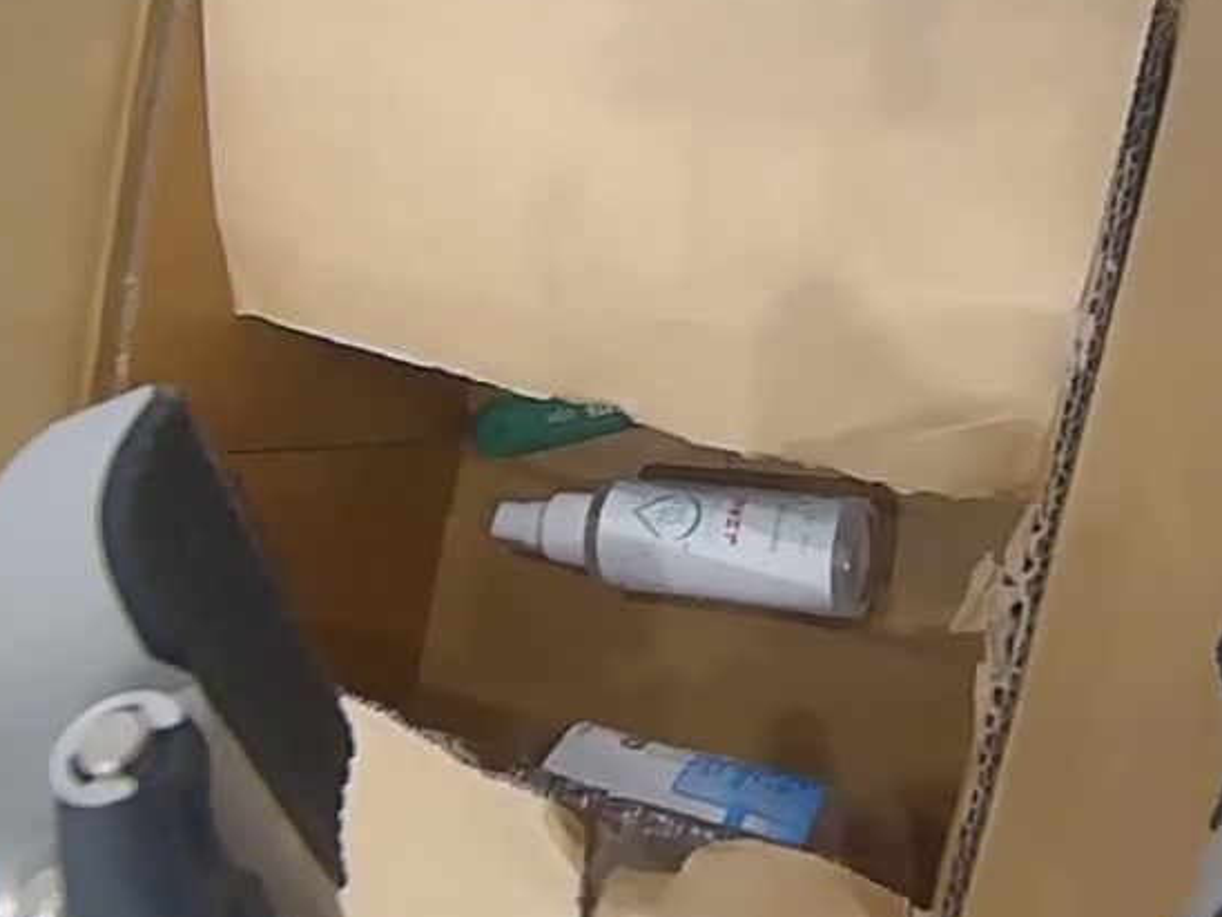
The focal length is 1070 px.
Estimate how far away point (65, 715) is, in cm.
8.3
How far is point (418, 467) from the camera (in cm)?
39.7
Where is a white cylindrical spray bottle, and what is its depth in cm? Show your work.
Position in the image: (714, 545)
Opposite edges: (679, 600), (692, 480)
Size in the image = √((692 − 679)² + (600 − 480)²) = 121 px
Physical size ≈ 4.0 cm
Distance = focal length × physical size ÷ size in the image = 1070 × 4.0 ÷ 121 = 35.4 cm
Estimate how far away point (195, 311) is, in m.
0.305
